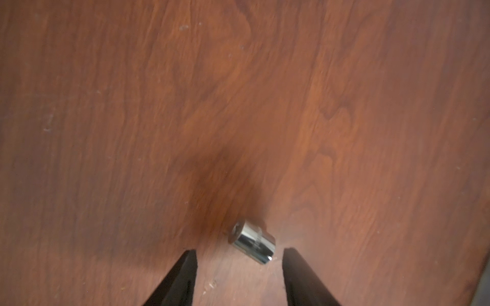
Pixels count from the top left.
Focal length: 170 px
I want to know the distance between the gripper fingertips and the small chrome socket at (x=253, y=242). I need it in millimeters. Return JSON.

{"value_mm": 9}

